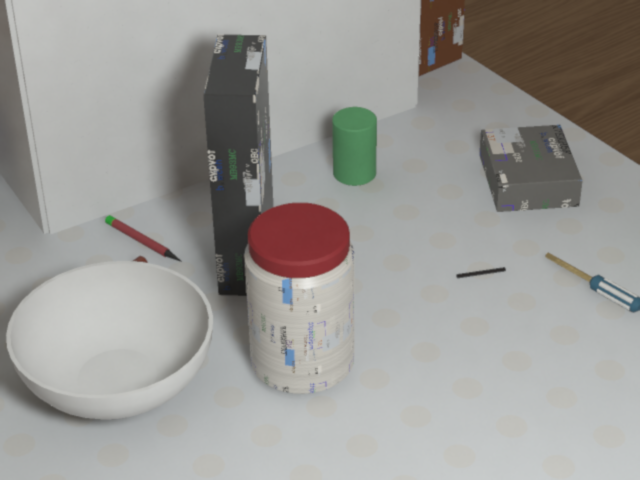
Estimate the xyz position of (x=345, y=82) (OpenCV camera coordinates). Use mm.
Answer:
(23, -139, 1295)

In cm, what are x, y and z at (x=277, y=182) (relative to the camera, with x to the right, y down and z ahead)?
(-3.7, -5.0, 126.7)

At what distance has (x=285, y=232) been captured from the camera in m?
1.01

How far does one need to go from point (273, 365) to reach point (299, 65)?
32.0 centimetres

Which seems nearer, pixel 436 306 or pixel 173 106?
pixel 436 306

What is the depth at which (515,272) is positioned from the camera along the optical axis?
3.829 feet

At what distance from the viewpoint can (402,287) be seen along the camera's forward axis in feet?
3.79

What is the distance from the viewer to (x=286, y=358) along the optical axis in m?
1.03

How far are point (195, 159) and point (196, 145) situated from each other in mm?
14

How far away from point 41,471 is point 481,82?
0.60m

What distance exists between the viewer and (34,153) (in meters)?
1.17

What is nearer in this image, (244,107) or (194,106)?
(244,107)

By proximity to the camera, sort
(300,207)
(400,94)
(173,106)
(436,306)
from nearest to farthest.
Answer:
(300,207) < (436,306) < (173,106) < (400,94)

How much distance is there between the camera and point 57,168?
3.879ft

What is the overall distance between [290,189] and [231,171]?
0.19 metres

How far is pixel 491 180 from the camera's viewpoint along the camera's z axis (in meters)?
1.24

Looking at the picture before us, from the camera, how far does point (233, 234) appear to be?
3.645 ft
